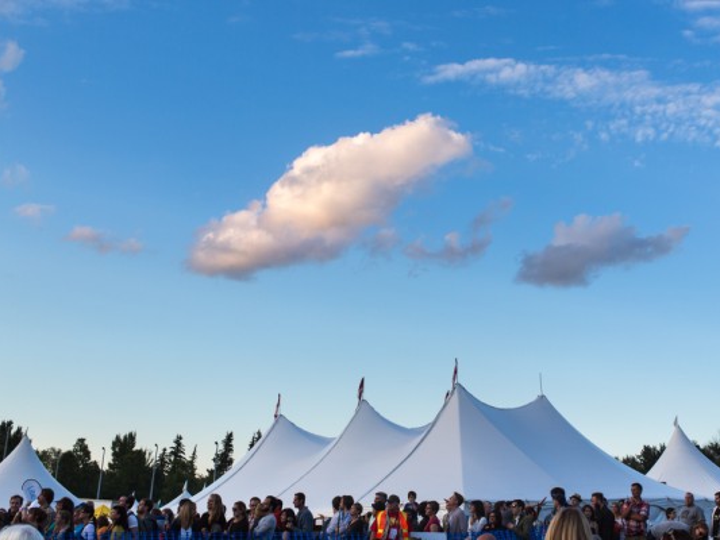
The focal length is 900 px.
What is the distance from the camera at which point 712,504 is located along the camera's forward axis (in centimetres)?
2751

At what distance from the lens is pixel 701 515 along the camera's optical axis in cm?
1516

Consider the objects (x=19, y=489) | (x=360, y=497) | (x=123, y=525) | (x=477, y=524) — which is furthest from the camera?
(x=19, y=489)

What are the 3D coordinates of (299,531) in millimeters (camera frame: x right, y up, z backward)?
(-844, -3634, -12436)

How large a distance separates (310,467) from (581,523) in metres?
27.1

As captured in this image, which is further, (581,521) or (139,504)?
(139,504)

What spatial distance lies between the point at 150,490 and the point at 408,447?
55809 mm

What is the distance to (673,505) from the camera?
25.2 meters

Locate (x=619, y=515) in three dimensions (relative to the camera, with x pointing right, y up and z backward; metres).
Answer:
(4.38, -4.15, -15.14)

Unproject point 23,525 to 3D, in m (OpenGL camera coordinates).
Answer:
(-1.58, -1.20, -4.19)

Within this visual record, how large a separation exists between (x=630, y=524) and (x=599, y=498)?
621mm

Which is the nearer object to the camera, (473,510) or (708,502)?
(473,510)

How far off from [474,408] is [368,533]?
16.2 metres

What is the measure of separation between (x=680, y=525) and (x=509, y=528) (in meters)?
5.19

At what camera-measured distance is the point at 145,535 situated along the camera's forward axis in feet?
39.8

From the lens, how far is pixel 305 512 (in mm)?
13217

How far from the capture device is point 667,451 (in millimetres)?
37945

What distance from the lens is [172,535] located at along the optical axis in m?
12.3

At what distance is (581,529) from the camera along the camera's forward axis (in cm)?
403

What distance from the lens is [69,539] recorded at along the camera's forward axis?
11.2m

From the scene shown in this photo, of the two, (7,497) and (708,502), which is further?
(7,497)

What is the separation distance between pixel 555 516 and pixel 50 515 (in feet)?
32.9

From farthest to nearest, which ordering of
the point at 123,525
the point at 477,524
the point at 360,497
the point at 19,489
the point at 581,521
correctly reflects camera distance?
the point at 19,489, the point at 360,497, the point at 477,524, the point at 123,525, the point at 581,521
